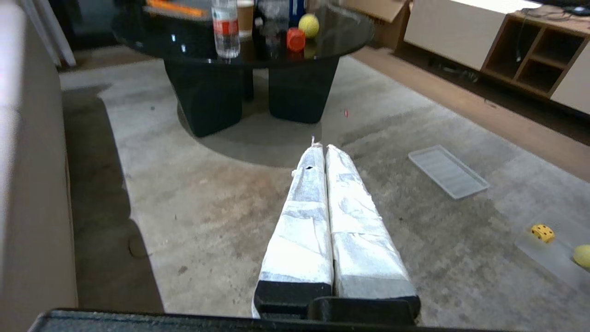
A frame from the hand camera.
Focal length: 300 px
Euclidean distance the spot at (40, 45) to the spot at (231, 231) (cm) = 101.7
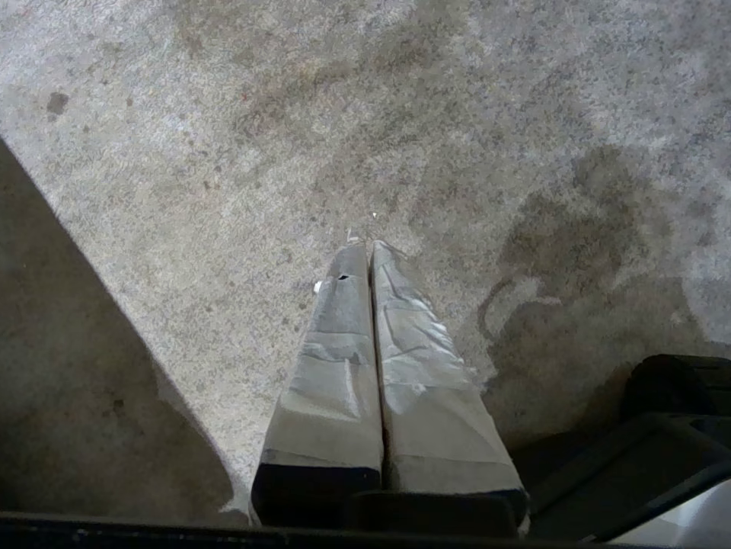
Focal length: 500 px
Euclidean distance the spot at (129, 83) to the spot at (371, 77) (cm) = 24.2
